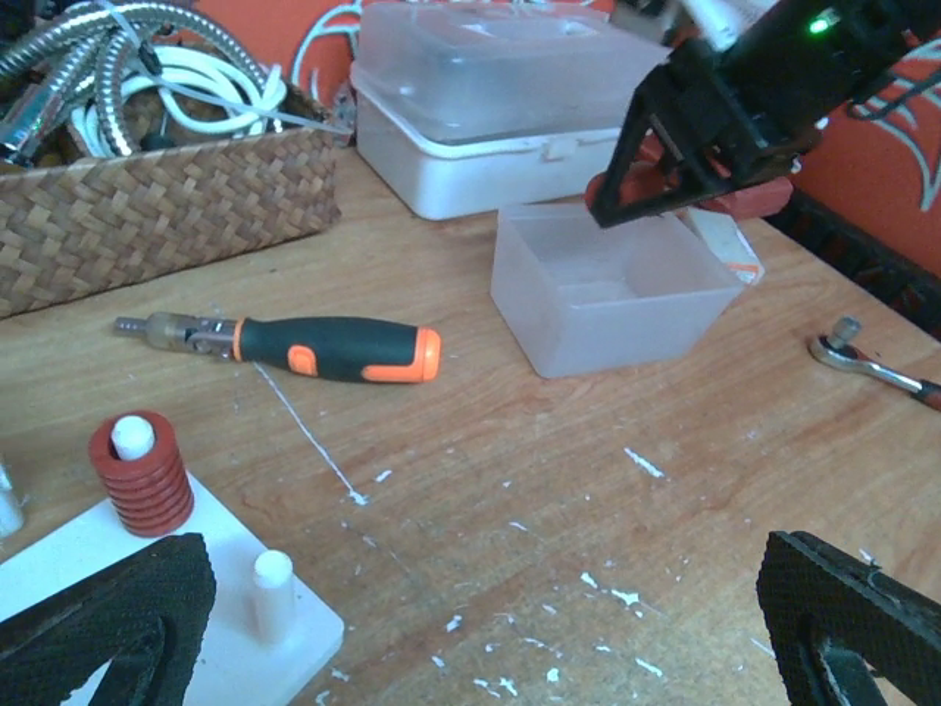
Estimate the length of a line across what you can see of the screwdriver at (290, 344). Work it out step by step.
Real size ≈ 19.5 cm
Edges: (116, 332), (440, 356)
Size in pixels = √((440 - 116)² + (356 - 332)²) = 325 px
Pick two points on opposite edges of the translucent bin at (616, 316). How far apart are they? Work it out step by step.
Real size ≈ 17.3 cm
Edges: (491, 294), (741, 278)
Size in pixels = √((741 - 491)² + (294 - 278)²) = 251 px
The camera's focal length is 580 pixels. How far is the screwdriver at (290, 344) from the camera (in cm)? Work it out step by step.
Depth = focal length × real size / size in pixels = 580 × 19.5 / 325 = 34.8 cm
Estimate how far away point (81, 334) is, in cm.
33.3
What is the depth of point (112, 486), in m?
0.216
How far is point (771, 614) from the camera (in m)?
0.091
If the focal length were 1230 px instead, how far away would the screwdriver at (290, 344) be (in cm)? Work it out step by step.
Depth = focal length × real size / size in pixels = 1230 × 19.5 / 325 = 73.8 cm
